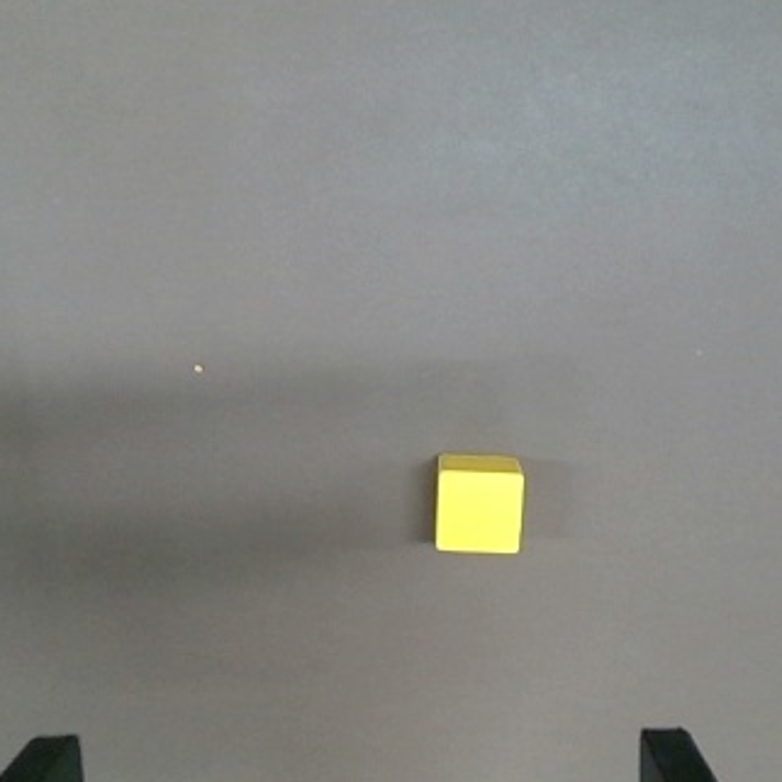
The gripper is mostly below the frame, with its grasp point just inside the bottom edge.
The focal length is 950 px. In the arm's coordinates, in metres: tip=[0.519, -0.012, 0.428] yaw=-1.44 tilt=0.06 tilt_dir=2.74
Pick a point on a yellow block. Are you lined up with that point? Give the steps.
Yellow block: at (481, 493)
Spot straight below the gripper: (421, 388)
Error right in the picture ≈ 0.035 m
Error up in the picture ≈ -0.055 m
Picture right, in the arm's axes = (cos(yaw), sin(yaw)) = (cos(-1.44), sin(-1.44)) = (0.130, -0.991)
Picture up, in the arm's axes = (-sin(yaw), cos(yaw)) = (0.991, 0.130)
Move = error right × picture right + error up × picture up = 0.035 × (0.130, -0.991) + (-0.055) × (0.991, 0.130) = (-0.050, -0.042) m
New position = tip + move = (0.519, -0.012) + (-0.050, -0.042) = (0.469, -0.054) m
Distance to move = √((-0.050)² + (-0.042)²) = 0.065 m
Lined up (within 0.02 m)? 0.065 ≥ 0.02, so no
